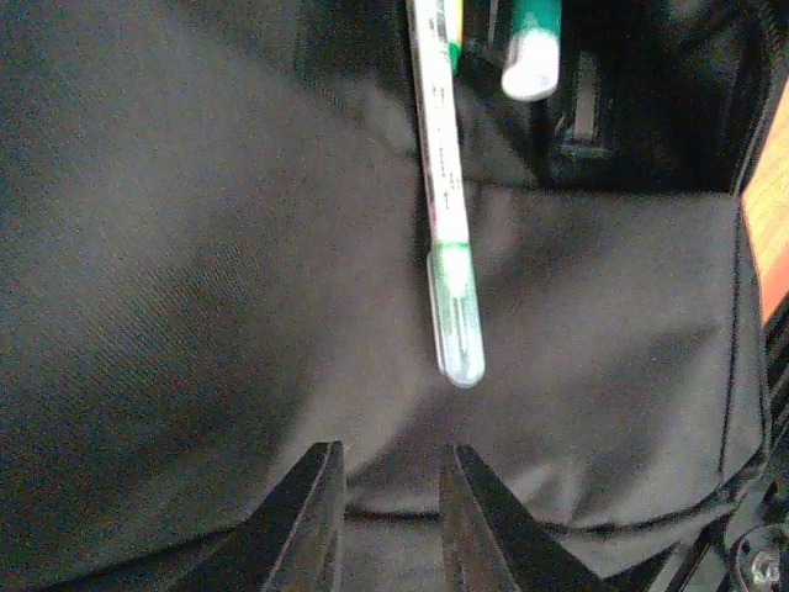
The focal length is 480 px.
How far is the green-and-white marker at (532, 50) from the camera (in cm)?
16.9
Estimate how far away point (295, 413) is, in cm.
13.1
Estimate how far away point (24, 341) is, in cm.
10.3
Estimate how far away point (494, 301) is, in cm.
15.6
